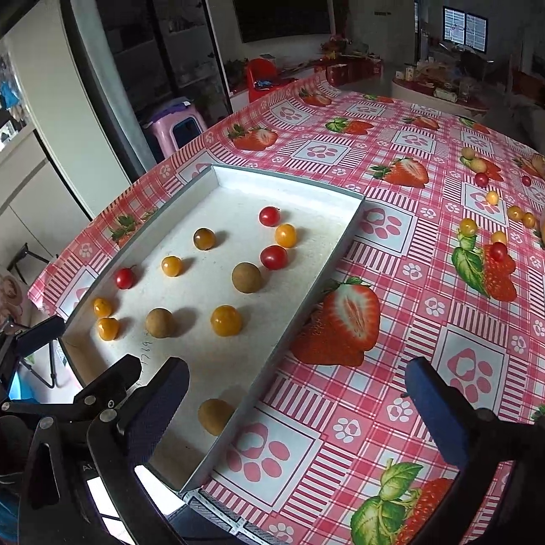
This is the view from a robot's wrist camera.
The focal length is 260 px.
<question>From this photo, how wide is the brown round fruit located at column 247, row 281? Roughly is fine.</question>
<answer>1 inch</answer>
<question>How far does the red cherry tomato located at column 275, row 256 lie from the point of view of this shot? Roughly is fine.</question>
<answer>9 inches</answer>
